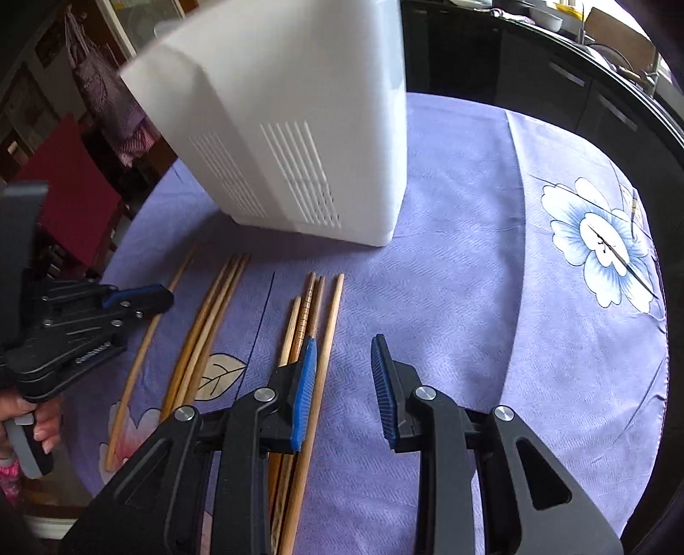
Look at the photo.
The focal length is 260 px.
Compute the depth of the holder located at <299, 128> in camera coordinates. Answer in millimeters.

95mm or so.

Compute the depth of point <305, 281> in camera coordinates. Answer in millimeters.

170mm or so.

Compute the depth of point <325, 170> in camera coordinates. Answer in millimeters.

117mm or so.

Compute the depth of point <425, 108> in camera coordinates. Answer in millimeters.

240mm or so.

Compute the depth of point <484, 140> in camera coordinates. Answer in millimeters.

202mm or so.

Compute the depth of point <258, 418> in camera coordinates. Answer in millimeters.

69mm or so.

